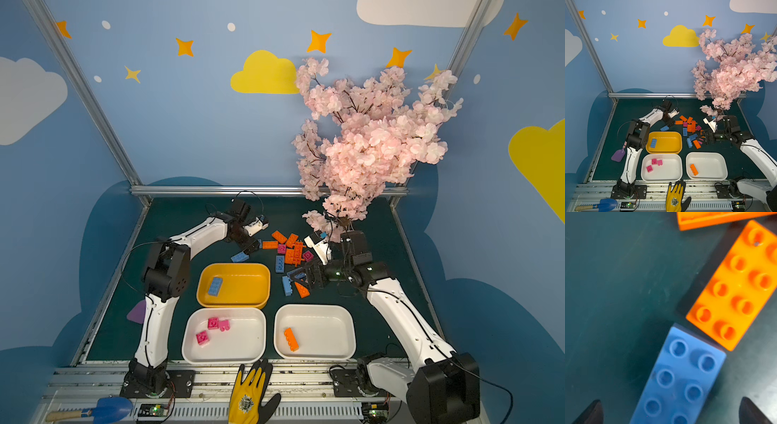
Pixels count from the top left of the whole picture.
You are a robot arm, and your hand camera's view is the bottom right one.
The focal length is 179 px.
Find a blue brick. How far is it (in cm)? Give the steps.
Location: (675, 390)
Endpoints: (647, 380), (703, 405)
Apparent span = sqrt((703 - 647)**2 + (405 - 380)**2) = 61 px
Physical span ~ 3.4 cm
Depth = focal length * physical span / apparent span = 179 * 3.4 / 61 = 10.0 cm
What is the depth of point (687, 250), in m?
0.111
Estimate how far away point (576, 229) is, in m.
0.117
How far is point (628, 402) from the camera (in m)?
0.117
